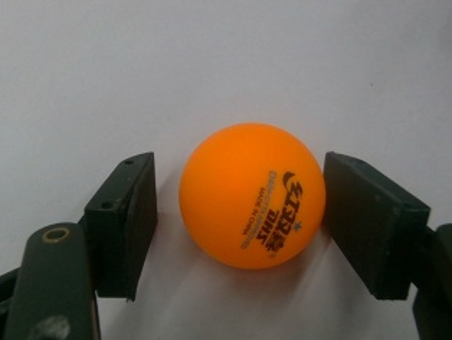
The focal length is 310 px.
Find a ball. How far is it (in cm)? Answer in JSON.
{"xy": [252, 196], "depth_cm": 7.0}
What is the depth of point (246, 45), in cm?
14.9
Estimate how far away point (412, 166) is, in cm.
11.6
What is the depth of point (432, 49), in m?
0.146
